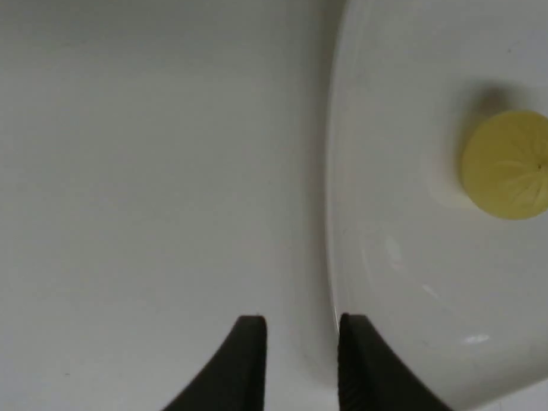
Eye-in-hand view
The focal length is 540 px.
glossy white plate in frame - yep
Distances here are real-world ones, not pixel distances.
d(pixel x=301, y=365, pixel x=126, y=336) - 8.5 centimeters
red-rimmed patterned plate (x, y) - red-rimmed patterned plate not found
